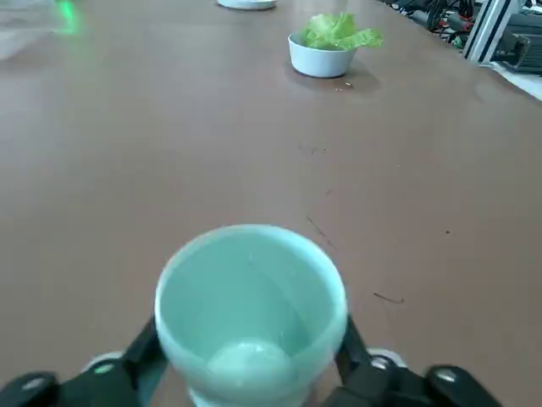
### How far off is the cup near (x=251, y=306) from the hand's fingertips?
7 mm.

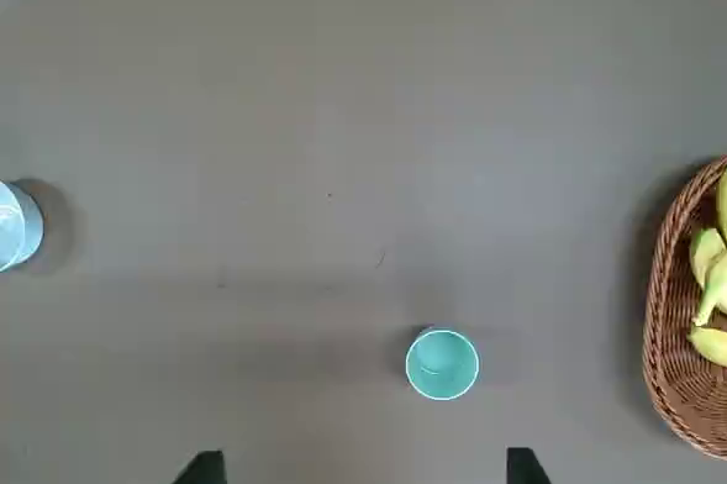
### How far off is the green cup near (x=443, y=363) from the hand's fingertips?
422 mm.

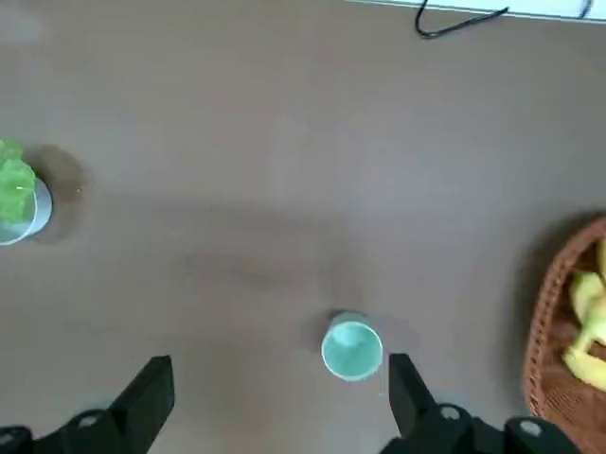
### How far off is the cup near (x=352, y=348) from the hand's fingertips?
408 mm.

